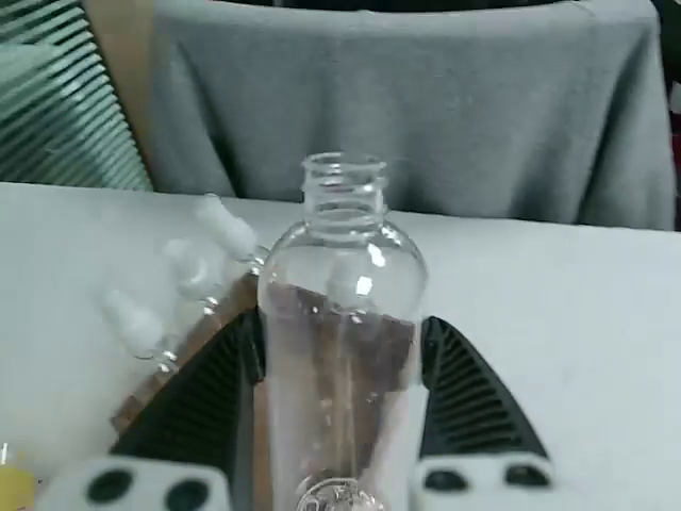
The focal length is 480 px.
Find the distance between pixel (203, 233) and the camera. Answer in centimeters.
49

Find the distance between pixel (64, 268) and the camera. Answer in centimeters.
46

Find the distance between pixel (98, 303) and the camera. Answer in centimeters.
42

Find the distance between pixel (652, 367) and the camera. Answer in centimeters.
37

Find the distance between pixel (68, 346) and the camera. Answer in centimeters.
39

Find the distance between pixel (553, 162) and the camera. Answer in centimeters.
45

